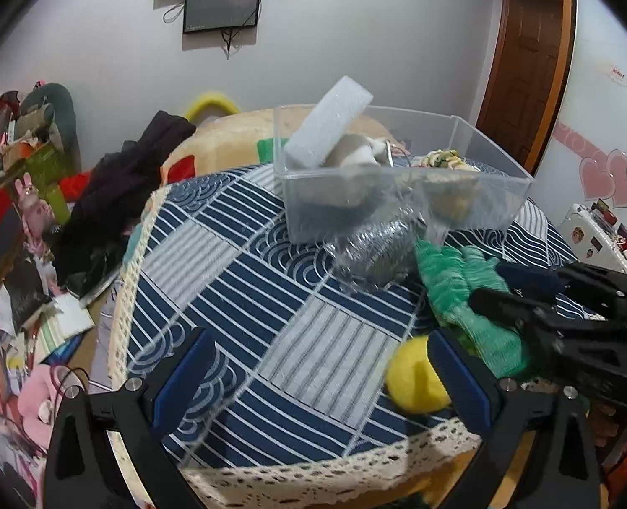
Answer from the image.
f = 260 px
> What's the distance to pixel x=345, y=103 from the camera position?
It's 16.7 centimetres away.
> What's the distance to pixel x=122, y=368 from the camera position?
It's 13.3 centimetres away.
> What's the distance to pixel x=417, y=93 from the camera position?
It's 152.6 centimetres away.
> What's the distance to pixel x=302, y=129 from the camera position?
It's 17.0 centimetres away.
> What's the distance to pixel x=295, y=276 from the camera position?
It's 19.8 centimetres away.
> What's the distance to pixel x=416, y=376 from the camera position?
It's 12.1 centimetres away.
